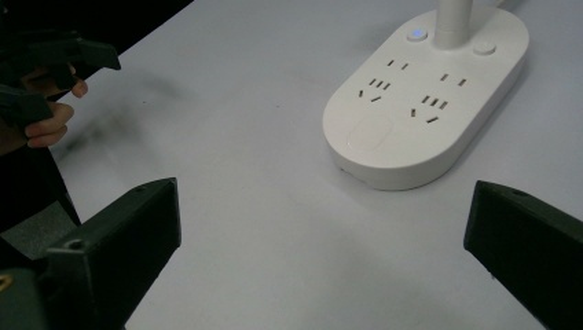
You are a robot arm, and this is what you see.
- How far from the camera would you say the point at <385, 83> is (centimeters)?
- That's 22.7 cm.
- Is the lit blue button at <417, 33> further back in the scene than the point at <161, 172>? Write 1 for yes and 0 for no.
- 0
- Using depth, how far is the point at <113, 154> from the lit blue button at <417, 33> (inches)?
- I get 13.4 in.
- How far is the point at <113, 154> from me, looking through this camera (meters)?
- The depth is 0.347 m.
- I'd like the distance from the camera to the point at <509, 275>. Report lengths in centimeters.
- That's 7.7 cm.
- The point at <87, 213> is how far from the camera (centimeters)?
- It's roughly 30.0 cm from the lens.
